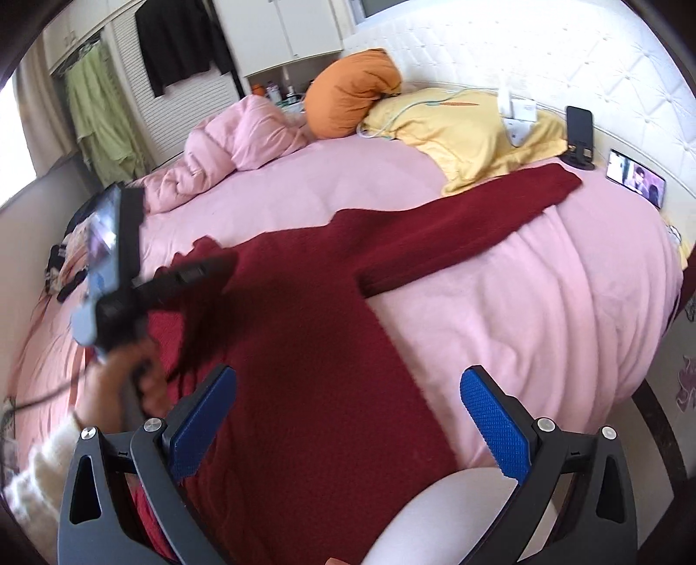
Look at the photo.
What is the distance between the camera and the spot at (415, 256)? ~30.9 centimeters
Distance from the spot at (415, 256) to the spot at (177, 130)? ~173.1 centimeters
What is the distance between the camera and the spot at (294, 137)? ~76.6 centimeters
what is distance between the spot at (294, 137) and the spot at (383, 482) ~91.3 centimeters
Can you tell how much farther the camera is from the spot at (320, 90) than from the spot at (389, 440)? ~49.0 centimeters
Looking at this photo, what's the depth of the spot at (383, 482)? ~16.3 centimeters
What depth does the camera see the spot at (177, 130) at? ~119.2 centimeters
camera to the spot at (213, 450) distance pls ~20.2 centimeters
